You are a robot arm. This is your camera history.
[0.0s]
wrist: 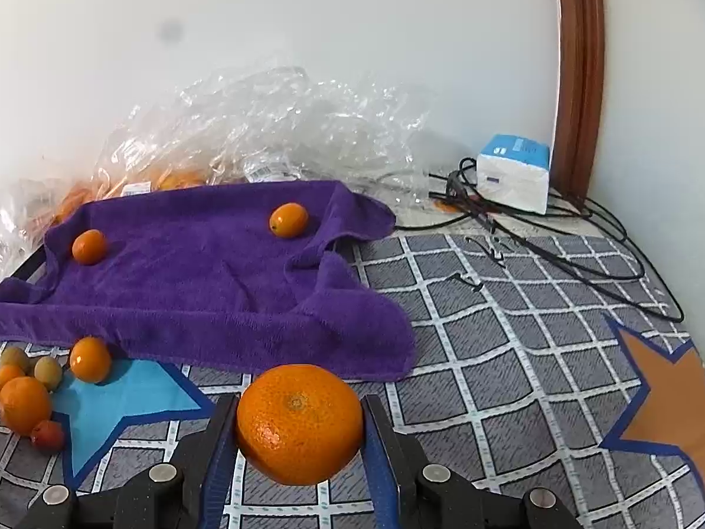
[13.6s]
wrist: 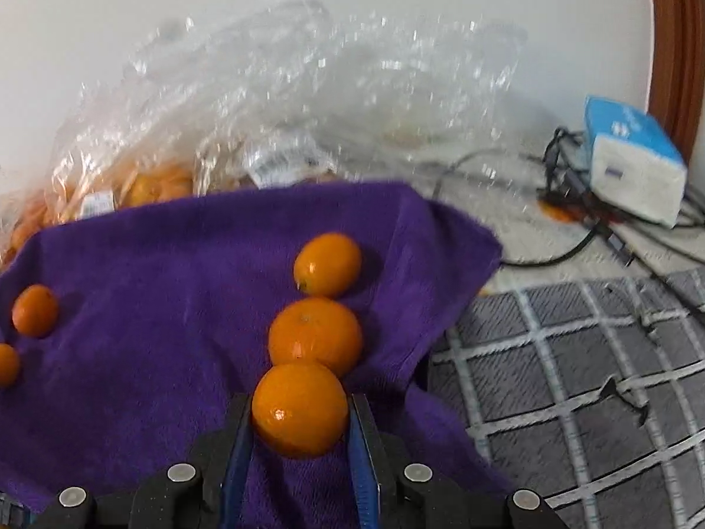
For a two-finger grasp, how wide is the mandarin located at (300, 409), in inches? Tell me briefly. I'd put it at 1.1 inches.
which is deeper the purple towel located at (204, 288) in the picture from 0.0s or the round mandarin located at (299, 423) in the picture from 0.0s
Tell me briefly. The purple towel, by depth.
